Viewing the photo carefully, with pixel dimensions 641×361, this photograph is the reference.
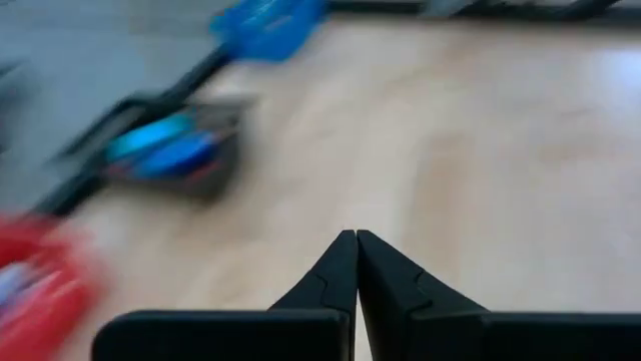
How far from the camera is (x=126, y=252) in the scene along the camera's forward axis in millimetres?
275

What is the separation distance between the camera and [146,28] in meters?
2.390

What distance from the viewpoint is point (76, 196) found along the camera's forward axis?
0.315 metres

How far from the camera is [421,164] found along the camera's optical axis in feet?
1.036

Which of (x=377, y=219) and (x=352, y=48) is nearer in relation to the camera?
(x=377, y=219)

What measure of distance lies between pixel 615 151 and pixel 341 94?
288 millimetres

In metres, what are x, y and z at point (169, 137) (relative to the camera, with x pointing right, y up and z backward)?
(-0.155, 0.046, -0.326)

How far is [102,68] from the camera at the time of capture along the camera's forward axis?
2.049m

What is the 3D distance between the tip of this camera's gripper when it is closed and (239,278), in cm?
16.7

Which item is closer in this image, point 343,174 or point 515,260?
point 515,260

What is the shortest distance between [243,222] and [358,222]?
100 mm

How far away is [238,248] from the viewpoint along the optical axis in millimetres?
268

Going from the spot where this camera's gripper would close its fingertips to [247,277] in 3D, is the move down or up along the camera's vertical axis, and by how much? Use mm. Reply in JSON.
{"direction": "down", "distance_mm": 53}

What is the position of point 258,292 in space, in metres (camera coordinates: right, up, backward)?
(-0.048, -0.080, -0.240)

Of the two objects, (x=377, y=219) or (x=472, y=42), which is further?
(x=472, y=42)

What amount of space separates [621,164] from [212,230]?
1.226 ft

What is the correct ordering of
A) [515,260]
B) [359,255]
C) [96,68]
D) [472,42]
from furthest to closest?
[96,68] > [472,42] > [515,260] > [359,255]

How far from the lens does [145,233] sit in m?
0.288

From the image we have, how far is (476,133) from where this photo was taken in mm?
339

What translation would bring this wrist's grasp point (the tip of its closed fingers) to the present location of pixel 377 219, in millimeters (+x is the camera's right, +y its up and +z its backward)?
(36, -11, -167)

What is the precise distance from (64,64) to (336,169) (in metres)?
2.523

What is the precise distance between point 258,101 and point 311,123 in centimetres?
8.9

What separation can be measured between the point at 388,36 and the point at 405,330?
20.64 inches

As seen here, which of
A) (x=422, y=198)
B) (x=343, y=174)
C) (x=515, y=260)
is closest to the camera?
(x=515, y=260)

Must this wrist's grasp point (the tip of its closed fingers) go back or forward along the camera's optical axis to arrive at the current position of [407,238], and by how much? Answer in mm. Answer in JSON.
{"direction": "forward", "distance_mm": 152}

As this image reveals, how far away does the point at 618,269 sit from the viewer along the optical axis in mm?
228

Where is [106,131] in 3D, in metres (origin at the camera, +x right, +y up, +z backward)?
(-0.221, 0.053, -0.328)
